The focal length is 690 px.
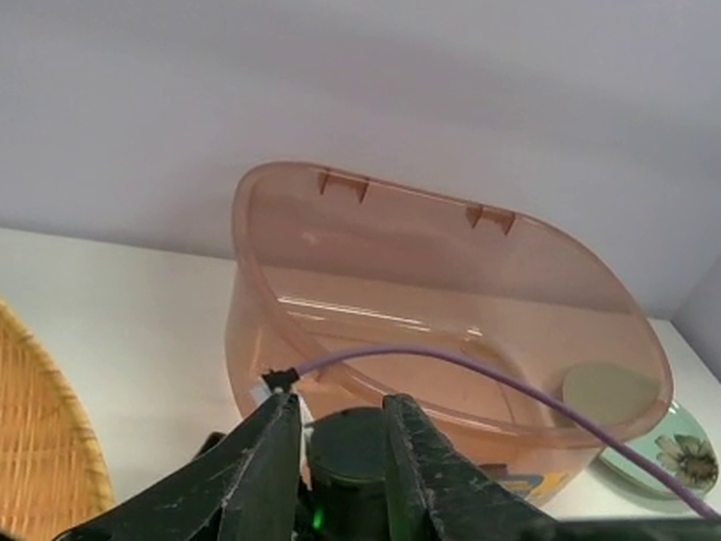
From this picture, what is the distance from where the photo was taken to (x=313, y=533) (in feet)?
1.079

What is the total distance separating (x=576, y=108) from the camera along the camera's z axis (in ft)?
2.561

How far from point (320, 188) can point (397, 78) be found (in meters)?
0.136

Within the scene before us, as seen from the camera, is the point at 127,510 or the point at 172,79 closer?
the point at 127,510

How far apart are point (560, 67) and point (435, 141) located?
0.496 feet

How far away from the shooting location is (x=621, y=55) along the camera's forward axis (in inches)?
29.66

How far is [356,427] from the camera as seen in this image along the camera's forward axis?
0.327 metres

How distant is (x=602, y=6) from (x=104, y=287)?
57.0 centimetres

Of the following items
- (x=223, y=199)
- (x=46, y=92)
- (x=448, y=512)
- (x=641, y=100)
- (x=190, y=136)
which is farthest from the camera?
(x=641, y=100)

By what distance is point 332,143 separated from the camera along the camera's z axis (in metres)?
0.729

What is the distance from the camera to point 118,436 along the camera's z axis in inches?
20.86

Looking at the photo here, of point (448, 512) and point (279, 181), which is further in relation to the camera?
point (279, 181)

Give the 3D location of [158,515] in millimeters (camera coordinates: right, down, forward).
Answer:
(-24, 29, 80)

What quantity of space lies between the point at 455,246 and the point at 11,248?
17.76 inches

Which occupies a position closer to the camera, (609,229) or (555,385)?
(555,385)

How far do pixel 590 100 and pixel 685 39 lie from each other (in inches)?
4.58

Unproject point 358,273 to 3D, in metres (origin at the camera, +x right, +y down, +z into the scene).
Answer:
(-0.002, 0.004, 0.771)

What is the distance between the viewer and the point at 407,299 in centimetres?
79.7

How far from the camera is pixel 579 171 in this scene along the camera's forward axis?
2.743 feet

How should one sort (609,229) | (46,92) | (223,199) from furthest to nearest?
(609,229)
(223,199)
(46,92)

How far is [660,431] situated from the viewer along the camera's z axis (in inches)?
30.79

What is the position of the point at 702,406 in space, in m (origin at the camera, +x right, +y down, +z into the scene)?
(0.447, 0.178, 0.877)

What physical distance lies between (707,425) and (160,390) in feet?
2.191
